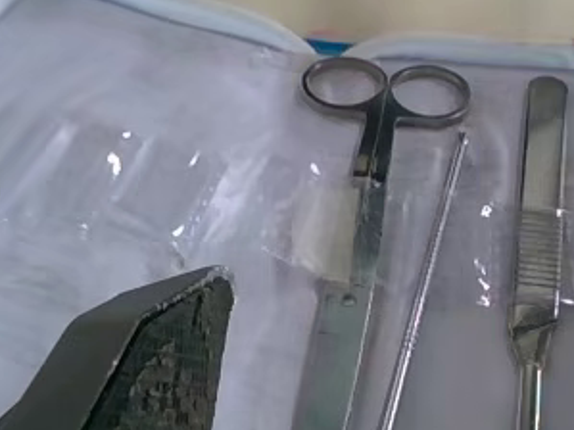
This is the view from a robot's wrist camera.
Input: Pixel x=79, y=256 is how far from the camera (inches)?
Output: 6.4
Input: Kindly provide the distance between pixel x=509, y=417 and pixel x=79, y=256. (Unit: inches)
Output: 3.6
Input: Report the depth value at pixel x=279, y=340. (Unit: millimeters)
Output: 146
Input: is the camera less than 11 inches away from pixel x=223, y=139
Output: yes
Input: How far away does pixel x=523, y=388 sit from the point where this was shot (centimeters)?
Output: 13.2
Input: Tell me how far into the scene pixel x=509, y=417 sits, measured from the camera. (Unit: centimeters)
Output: 12.8
